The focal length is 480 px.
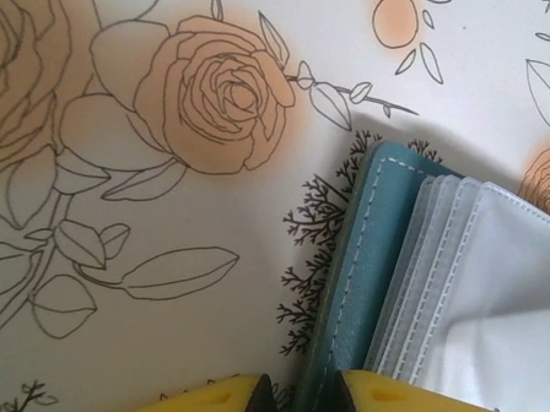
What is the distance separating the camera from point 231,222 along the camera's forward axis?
0.283ft

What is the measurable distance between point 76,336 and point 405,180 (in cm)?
6.7

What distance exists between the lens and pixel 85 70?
72 millimetres

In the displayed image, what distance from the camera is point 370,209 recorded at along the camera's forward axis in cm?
9.4

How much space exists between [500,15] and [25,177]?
110mm

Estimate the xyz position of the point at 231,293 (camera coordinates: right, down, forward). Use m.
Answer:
(-0.008, 0.016, 0.088)

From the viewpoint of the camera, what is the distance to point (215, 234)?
8.5 centimetres

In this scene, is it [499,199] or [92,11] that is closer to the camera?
[92,11]

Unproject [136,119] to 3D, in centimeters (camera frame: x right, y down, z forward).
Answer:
(-2.2, -1.4, 7.6)

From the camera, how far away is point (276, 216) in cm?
9.0

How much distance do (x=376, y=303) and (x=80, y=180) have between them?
6.0 cm

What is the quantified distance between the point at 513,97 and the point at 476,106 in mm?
14

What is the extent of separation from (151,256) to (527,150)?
0.334 ft

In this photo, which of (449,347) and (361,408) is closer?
(361,408)

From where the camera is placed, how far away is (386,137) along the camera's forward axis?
10.1cm

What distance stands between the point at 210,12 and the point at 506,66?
0.257 feet

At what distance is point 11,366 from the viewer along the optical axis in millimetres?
71

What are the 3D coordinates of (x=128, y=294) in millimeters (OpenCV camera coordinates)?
(-24, 15, 79)

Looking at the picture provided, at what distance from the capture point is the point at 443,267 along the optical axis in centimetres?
9.3

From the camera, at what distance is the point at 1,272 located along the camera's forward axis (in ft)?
0.229
